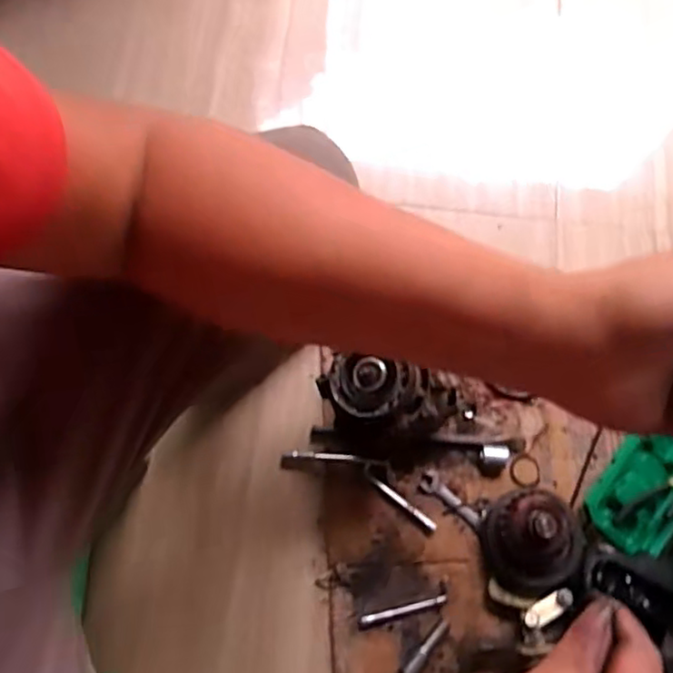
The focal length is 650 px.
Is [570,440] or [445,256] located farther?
[570,440]

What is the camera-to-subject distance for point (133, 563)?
0.812 meters

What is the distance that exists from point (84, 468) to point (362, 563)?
1.520ft

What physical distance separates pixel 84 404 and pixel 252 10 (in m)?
0.887

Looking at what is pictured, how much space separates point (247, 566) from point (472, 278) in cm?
63.1

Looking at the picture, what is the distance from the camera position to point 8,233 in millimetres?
259

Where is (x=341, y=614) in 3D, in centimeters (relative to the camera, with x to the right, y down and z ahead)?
(0.7, 33.3, 78.6)

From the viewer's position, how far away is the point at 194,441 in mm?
836

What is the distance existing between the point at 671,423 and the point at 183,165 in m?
0.251

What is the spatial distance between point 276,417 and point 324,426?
0.205 ft

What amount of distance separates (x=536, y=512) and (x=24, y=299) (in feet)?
1.900

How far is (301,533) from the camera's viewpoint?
819 millimetres

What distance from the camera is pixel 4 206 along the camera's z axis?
24.7 cm

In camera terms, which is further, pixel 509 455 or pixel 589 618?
pixel 509 455

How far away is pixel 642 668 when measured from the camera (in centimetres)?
28.5

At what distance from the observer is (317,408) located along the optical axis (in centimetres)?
83.7

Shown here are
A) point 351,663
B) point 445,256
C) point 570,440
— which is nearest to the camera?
point 445,256

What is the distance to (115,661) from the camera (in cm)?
77.9

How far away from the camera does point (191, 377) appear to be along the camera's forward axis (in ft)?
1.411

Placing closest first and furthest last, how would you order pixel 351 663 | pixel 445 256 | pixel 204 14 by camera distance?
pixel 445 256, pixel 351 663, pixel 204 14

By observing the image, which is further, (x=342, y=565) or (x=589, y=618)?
(x=342, y=565)

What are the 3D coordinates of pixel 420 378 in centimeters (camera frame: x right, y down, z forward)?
(9.0, 4.4, 69.6)

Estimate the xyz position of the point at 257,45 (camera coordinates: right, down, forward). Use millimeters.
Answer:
(-131, -480, 1080)
